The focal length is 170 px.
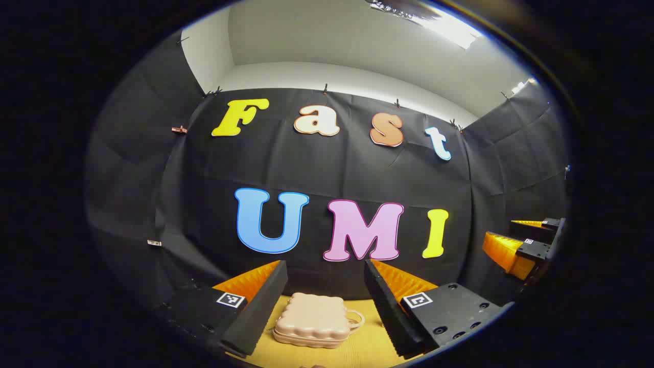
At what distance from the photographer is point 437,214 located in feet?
2.44

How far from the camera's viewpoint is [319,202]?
69.4cm

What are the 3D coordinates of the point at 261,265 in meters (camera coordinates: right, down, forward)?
(-0.326, 0.414, 0.652)

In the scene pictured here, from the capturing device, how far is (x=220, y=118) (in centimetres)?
72.8

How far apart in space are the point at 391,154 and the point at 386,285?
2.682 ft

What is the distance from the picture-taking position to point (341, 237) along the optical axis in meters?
0.69

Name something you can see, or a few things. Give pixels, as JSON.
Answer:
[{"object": "wooden table", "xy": [368, 350]}]

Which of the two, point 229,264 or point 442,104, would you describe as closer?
point 229,264

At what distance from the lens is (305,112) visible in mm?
824

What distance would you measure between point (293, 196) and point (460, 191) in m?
0.96

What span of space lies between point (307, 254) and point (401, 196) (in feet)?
1.75

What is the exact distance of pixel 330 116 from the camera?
32.88 inches

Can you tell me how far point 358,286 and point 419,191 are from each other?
0.64 metres

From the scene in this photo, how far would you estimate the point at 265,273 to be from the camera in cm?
11.1

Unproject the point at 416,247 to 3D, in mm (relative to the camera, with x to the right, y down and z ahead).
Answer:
(442, 348, 717)

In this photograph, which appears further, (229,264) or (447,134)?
(447,134)

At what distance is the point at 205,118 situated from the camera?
2.349 ft

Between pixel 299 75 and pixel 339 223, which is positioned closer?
pixel 339 223
